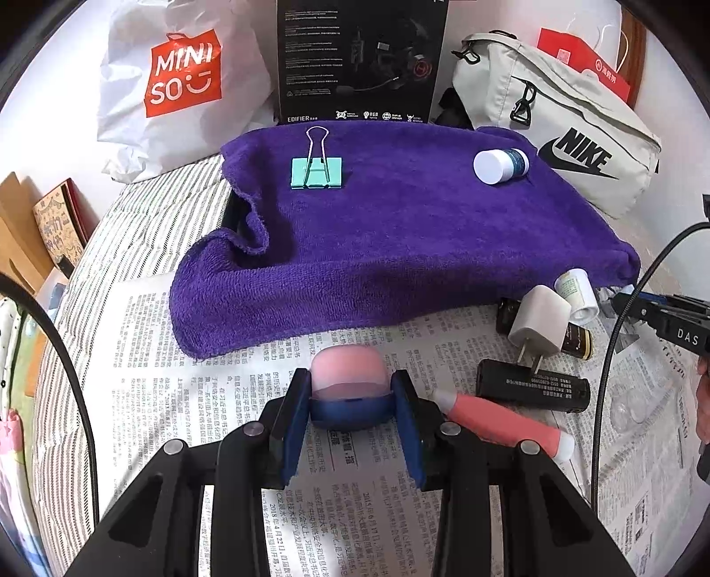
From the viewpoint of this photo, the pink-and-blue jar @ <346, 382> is 0.10 m away.
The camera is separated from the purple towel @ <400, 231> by 0.18 m.
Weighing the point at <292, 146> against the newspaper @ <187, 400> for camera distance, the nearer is the newspaper @ <187, 400>.
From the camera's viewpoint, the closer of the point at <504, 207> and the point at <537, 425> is the point at <537, 425>.
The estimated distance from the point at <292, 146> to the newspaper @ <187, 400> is 0.23 m.
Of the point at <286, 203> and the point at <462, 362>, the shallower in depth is the point at <462, 362>.
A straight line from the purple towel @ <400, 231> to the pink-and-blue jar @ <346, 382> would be 0.12 m long.
